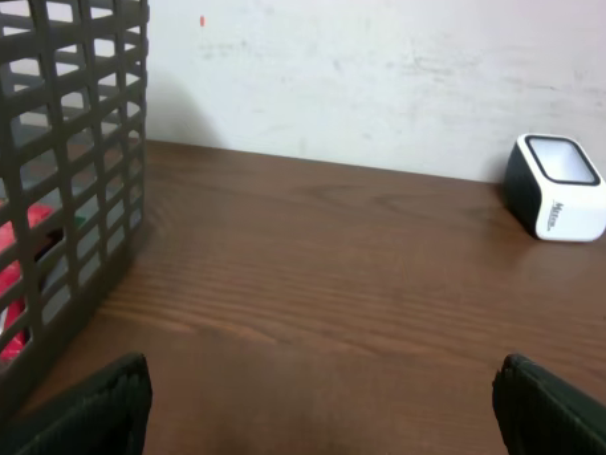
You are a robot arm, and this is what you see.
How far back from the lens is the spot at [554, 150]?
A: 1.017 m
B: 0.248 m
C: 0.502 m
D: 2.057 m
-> C: 0.502 m
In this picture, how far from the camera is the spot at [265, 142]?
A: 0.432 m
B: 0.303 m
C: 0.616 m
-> C: 0.616 m
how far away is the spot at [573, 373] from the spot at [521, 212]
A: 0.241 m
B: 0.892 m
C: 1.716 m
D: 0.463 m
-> A: 0.241 m
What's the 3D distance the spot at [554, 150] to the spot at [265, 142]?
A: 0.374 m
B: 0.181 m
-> A: 0.374 m
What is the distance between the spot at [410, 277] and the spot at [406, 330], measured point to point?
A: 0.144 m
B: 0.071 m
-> B: 0.071 m
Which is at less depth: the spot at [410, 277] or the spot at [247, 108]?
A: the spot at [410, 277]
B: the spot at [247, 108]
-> A: the spot at [410, 277]
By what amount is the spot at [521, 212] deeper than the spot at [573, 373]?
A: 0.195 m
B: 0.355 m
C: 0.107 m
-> A: 0.195 m
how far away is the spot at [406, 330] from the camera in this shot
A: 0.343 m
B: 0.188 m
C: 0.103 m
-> A: 0.343 m
